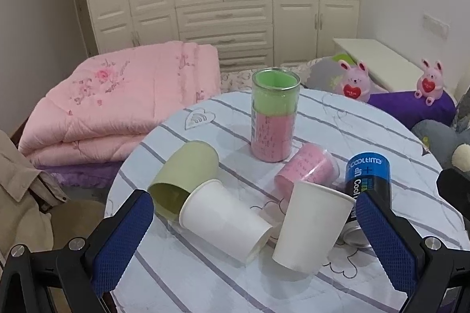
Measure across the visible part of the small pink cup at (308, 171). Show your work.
True size ≈ 8.3 cm
Edges: (284, 197), (328, 152)
Apparent size = √((328 − 284)² + (197 − 152)²) = 63 px
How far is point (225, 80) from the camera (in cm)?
161.0
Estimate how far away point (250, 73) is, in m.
1.70
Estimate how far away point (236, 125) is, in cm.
46.5
